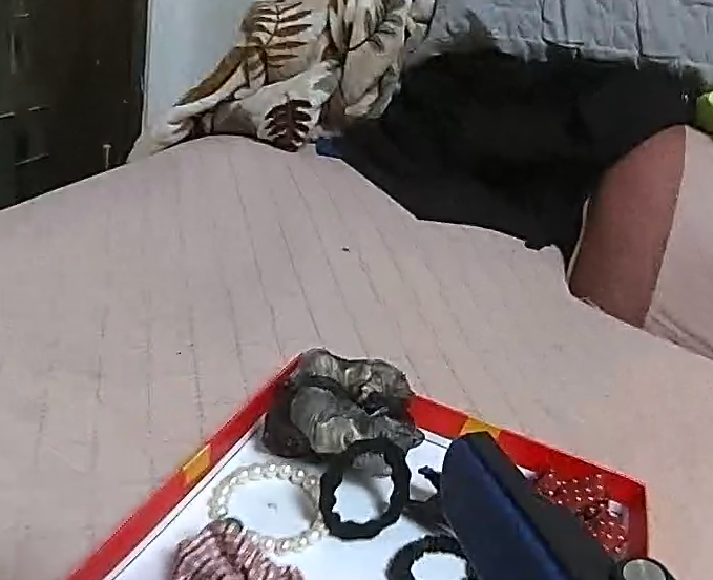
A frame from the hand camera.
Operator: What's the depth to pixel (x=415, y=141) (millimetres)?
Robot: Around 823 millimetres.
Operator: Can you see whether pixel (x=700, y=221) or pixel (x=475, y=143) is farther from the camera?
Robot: I'd go with pixel (x=475, y=143).
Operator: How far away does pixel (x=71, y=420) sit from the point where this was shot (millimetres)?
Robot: Its depth is about 371 millimetres.
